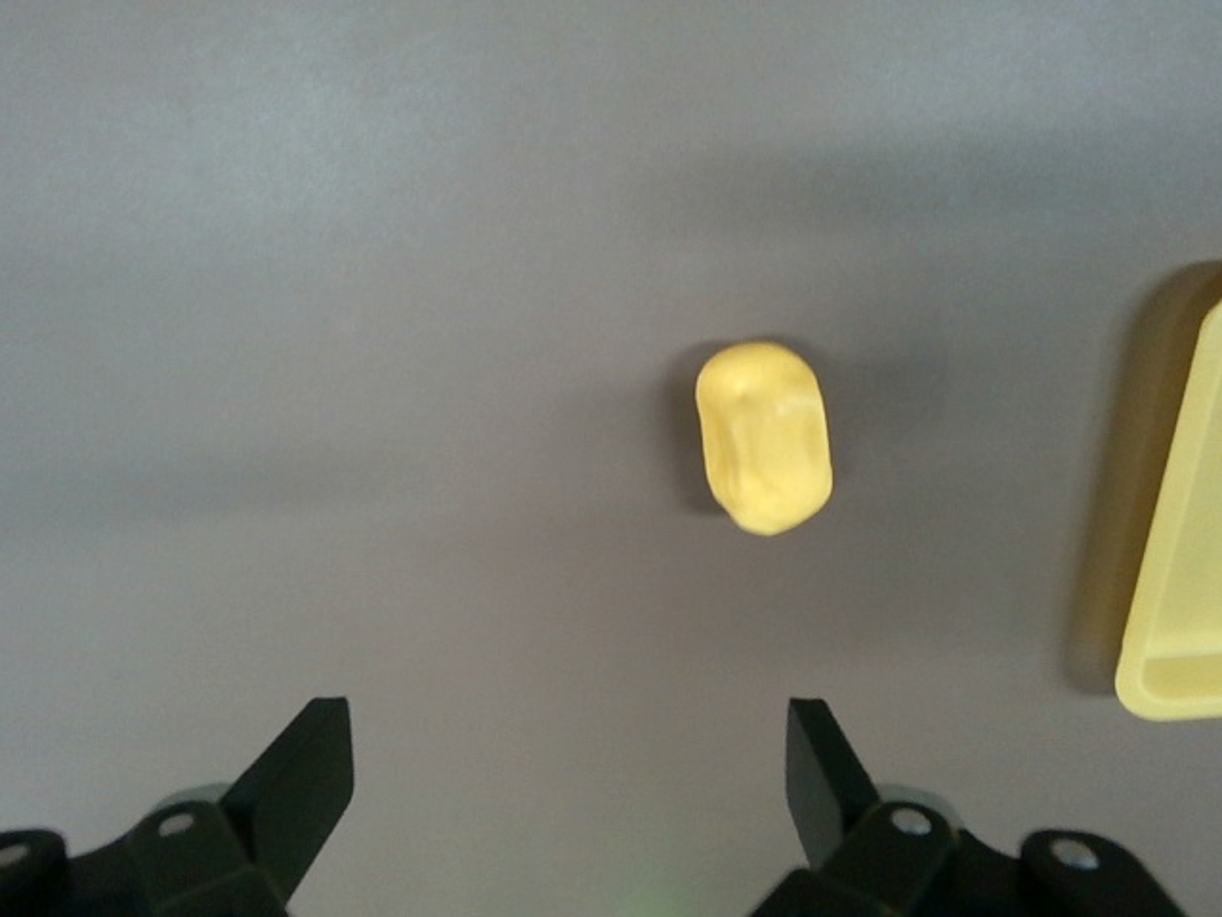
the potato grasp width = 6 cm
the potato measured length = 9 cm
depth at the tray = 40 cm
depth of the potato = 31 cm
